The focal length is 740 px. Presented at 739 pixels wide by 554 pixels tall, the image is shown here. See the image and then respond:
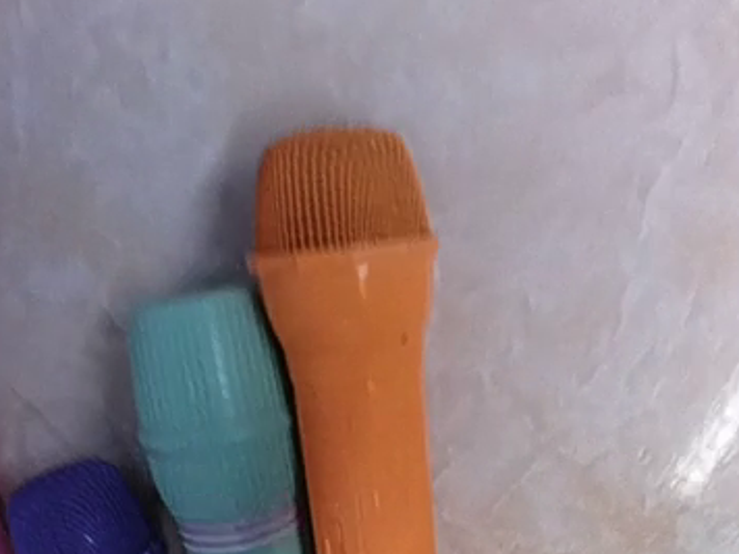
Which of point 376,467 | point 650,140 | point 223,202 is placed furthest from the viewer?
point 223,202

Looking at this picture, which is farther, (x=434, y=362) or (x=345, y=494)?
(x=434, y=362)

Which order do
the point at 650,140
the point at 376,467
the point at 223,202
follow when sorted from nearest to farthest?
the point at 376,467 → the point at 650,140 → the point at 223,202

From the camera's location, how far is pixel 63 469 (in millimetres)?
208

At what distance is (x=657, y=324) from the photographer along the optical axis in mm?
204

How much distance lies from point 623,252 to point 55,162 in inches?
7.25

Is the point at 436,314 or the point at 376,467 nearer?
the point at 376,467

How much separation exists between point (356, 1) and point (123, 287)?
0.117 m

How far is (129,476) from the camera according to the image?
231 mm

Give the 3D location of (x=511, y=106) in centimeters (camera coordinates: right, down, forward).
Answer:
(4.2, -4.9, 20.7)

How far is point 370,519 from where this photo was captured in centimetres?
18.2

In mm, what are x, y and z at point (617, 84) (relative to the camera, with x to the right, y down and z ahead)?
(73, -56, 202)

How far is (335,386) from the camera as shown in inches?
6.98

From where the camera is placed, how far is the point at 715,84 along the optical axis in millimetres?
198

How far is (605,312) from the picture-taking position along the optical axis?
0.207 meters

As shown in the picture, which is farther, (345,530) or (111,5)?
(111,5)

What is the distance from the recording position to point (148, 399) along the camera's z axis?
0.605 ft

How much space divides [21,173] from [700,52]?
224mm

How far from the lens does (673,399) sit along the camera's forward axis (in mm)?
204

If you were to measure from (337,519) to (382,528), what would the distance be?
0.040 feet

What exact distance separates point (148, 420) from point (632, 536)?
148mm

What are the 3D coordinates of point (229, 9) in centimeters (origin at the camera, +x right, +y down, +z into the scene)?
(-4.3, -8.5, 21.9)

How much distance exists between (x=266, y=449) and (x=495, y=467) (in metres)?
0.071
